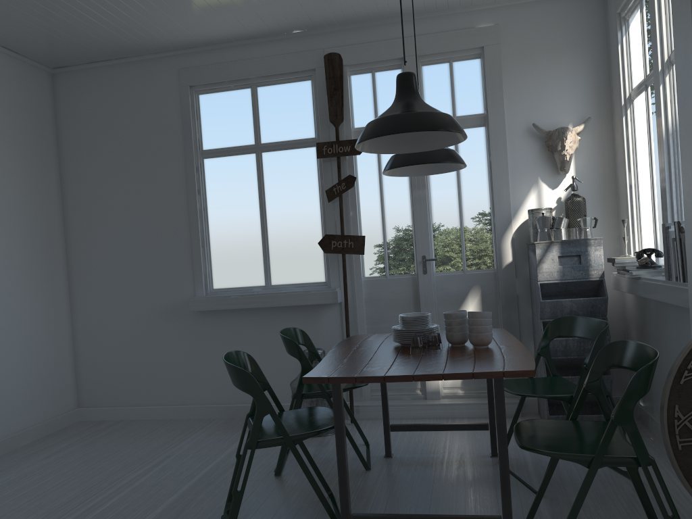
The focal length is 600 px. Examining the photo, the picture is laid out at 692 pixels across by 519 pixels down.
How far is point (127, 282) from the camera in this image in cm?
614

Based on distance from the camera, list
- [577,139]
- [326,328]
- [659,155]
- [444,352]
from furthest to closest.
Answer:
[326,328] > [577,139] > [659,155] > [444,352]

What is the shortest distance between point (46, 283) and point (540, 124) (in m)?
4.94

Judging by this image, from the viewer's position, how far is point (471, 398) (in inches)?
217

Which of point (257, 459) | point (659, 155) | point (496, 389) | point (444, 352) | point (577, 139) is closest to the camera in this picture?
point (496, 389)

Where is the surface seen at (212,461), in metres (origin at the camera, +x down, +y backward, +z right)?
(1.48, -4.63, -1.03)

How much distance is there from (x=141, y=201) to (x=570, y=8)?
174 inches

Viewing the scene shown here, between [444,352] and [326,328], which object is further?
[326,328]

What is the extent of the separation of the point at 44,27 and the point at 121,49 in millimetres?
772

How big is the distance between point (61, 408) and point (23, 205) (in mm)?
2044

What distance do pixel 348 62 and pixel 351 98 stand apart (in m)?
0.32

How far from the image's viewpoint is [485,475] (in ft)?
13.0

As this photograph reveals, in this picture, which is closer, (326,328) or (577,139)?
(577,139)

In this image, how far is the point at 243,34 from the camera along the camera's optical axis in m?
5.64

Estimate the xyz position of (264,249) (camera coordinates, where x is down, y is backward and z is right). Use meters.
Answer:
(-0.21, -5.89, -0.80)

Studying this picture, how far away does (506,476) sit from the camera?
2764 millimetres

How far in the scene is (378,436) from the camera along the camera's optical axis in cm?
497

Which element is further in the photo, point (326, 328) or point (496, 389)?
point (326, 328)

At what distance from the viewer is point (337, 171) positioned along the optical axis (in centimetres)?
554

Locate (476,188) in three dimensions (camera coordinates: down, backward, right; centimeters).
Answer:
(-75, -549, 119)

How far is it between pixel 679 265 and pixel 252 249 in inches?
149

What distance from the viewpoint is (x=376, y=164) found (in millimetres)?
5663

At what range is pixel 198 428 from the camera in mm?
5648
